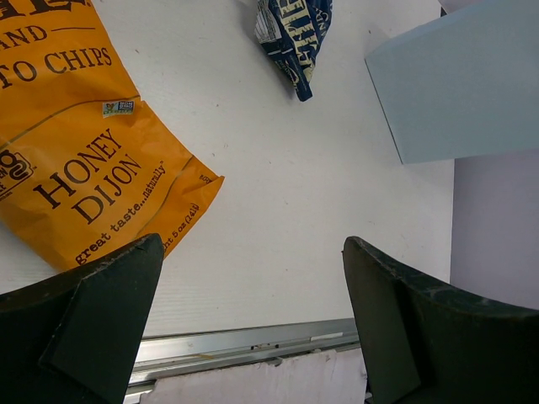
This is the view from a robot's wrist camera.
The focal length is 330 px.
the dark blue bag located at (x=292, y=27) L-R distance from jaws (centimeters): 3.7 right
